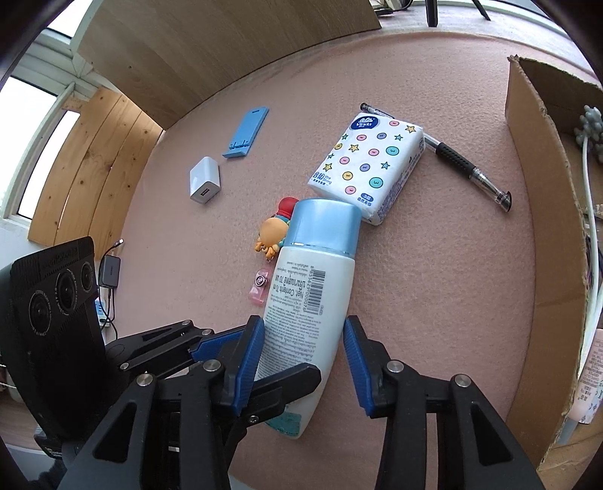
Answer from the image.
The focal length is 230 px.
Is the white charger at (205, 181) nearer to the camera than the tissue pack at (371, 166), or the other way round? tissue pack
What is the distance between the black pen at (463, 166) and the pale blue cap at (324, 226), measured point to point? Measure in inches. 4.1
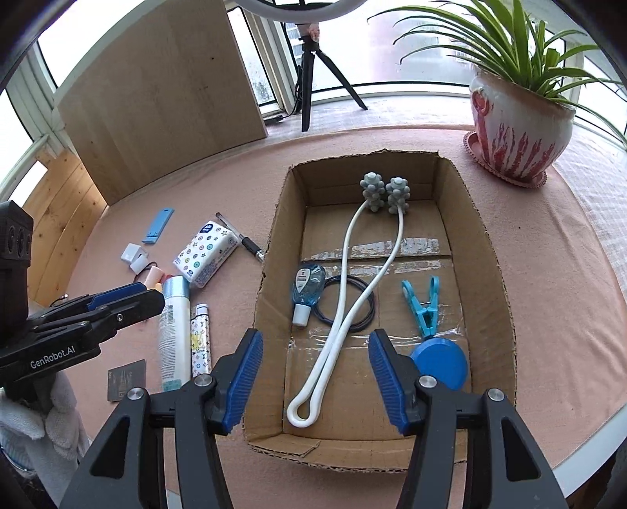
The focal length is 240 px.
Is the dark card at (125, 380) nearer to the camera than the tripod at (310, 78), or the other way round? dark card
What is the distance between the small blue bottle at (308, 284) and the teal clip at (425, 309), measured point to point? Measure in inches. 4.0
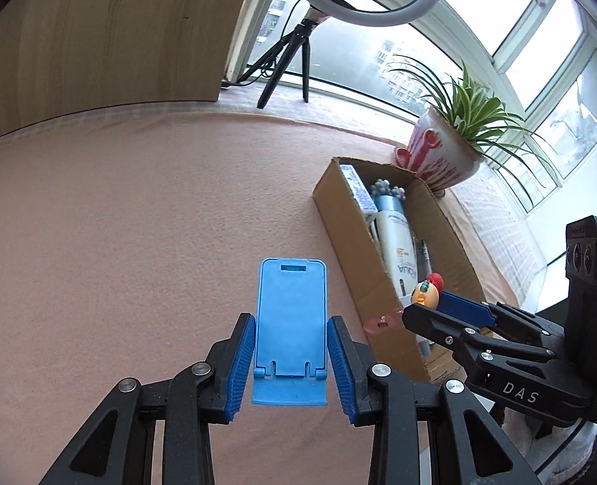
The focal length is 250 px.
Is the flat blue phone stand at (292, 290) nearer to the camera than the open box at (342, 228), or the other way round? flat blue phone stand
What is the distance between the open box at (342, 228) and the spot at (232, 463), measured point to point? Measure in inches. 10.0
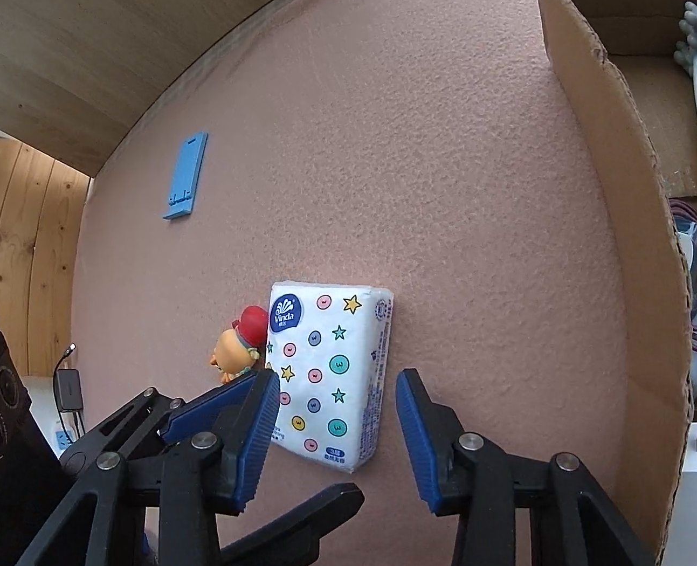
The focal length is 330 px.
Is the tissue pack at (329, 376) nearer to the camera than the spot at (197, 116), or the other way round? tissue pack at (329, 376)
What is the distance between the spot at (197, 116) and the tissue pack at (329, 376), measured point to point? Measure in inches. 11.1
